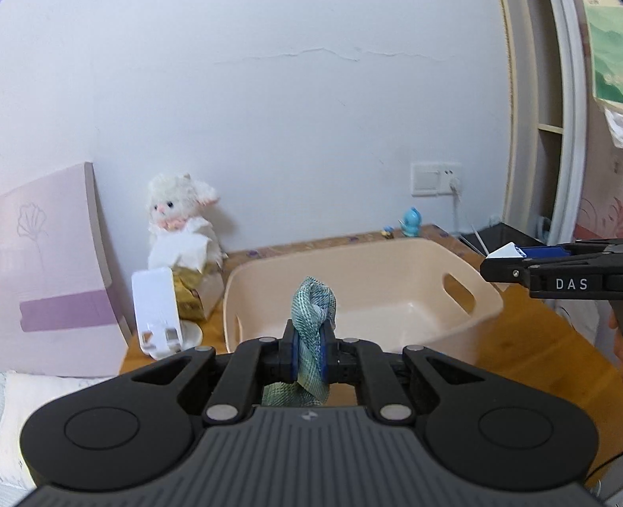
Between the point at (196, 162) and the point at (201, 327), which is nearer the lens? Use a full sentence. The nearer to the camera, of the point at (201, 327) and the point at (196, 162), is the point at (201, 327).
How far off is the point at (250, 504) from whoever took this picture (cm)? Use a full sentence. The point at (250, 504) has a depth from the camera of 3.4cm.
How far from the camera would you say the point at (365, 43) is (cm)? Use a full sentence. Seen from the camera, the point at (365, 43) lies at a depth of 55.6cm.
What's the depth to the point at (521, 362) (cm)? Use a full sentence. The distance from the camera to the point at (521, 362) comes out to 31.9cm.
What distance is the point at (175, 93) from the camera at (cm)? Use a full sentence. The distance between the lens and the point at (175, 93) is 52.0cm.
